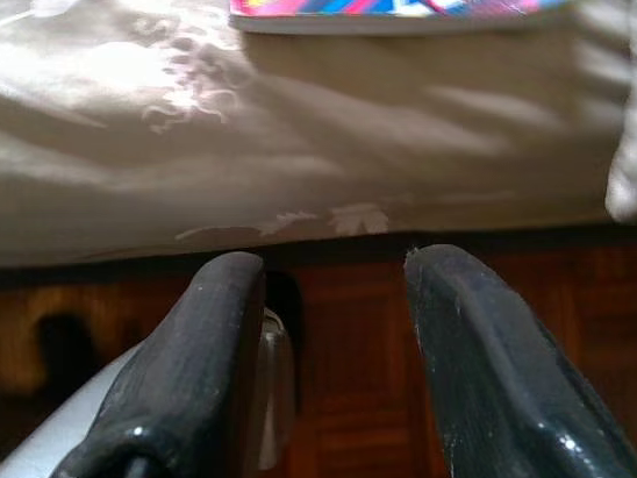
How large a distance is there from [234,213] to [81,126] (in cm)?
9.0

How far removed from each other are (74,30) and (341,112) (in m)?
0.132

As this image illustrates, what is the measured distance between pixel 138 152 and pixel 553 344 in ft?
0.738

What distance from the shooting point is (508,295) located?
0.235ft

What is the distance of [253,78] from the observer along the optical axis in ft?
0.729

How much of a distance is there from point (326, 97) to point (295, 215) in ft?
0.256

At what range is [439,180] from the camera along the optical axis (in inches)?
10.17

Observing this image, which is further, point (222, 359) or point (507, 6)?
point (507, 6)

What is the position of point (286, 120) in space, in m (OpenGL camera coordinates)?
(-0.016, 0.059, -0.233)

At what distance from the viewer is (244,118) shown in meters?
0.232

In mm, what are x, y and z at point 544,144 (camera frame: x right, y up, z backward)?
(113, 47, -235)

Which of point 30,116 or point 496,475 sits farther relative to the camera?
point 30,116

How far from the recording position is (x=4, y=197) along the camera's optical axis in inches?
10.08

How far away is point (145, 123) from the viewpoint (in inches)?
9.11

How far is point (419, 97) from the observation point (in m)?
0.224

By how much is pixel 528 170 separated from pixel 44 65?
0.250 metres

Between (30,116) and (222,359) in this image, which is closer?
(222,359)

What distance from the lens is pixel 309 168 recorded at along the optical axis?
0.822 ft

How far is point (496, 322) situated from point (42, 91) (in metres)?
0.238

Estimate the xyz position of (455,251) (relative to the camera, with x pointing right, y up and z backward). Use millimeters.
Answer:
(26, -2, -90)

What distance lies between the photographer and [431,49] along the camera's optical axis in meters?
0.215
